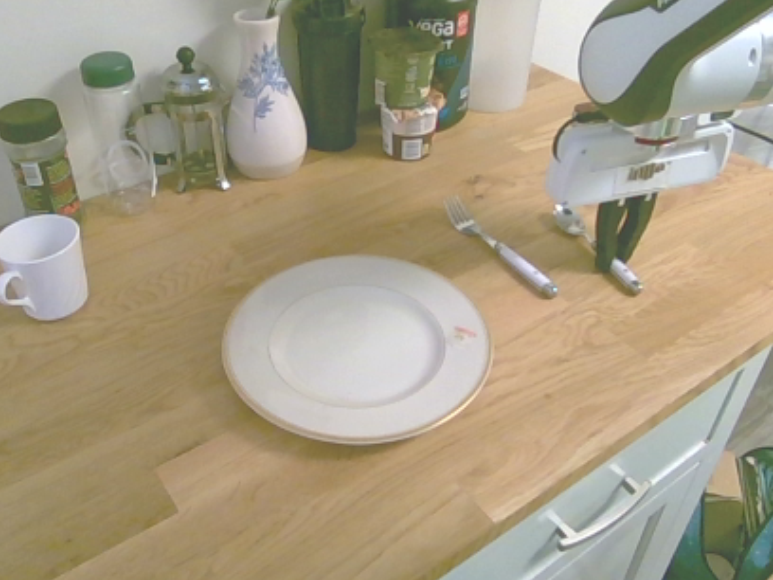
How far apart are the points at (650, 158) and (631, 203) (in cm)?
6.3
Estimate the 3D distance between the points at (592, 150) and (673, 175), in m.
0.11
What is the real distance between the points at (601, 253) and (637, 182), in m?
0.10
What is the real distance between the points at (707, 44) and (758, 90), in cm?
11.0
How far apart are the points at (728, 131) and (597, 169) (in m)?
0.14
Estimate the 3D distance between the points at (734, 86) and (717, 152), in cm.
21.1
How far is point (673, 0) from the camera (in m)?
0.52
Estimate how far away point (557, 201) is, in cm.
73.9
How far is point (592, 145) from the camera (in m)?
0.71
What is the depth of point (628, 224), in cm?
80.5
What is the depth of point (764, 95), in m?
0.59
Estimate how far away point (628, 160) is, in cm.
73.8
